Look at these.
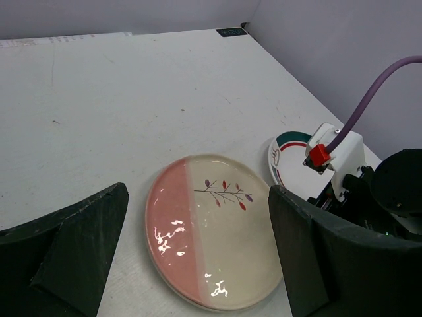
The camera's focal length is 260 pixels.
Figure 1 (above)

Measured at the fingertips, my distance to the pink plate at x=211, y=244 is 20.0 cm.
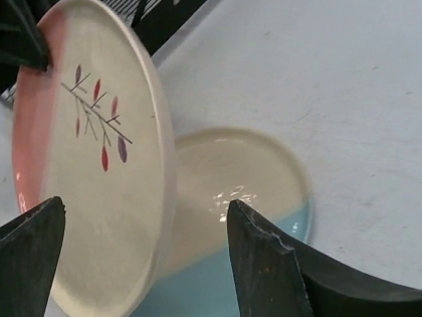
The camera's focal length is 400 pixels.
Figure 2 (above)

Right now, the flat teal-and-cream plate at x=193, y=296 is 17.9 cm from the gripper tips.
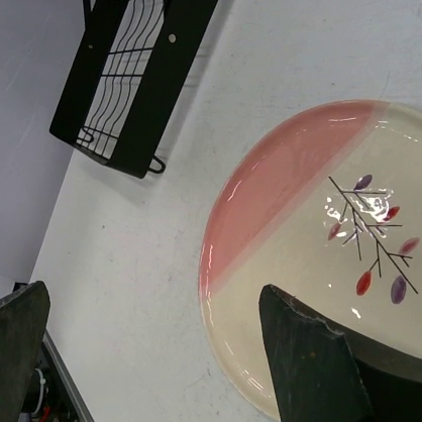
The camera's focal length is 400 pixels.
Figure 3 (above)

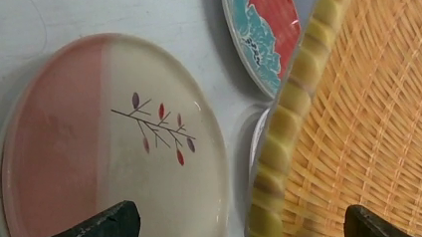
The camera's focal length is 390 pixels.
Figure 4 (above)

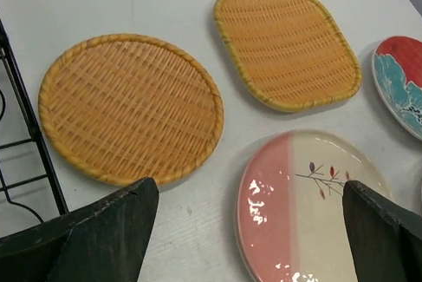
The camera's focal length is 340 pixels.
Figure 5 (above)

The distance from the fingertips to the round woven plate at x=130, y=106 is 25.1 cm.
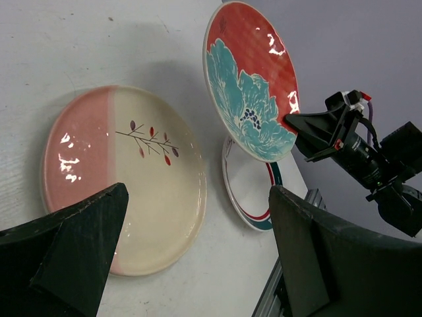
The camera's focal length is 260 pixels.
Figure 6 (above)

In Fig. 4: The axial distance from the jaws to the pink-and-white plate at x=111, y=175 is 8.1 cm.
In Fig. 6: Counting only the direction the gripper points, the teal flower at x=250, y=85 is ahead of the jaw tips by 22.7 cm.
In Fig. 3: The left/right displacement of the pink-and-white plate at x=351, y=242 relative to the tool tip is 11.6 cm to the right.
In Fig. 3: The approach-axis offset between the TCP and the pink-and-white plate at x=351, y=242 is 7.2 cm.
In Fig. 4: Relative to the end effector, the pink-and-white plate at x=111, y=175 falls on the left.
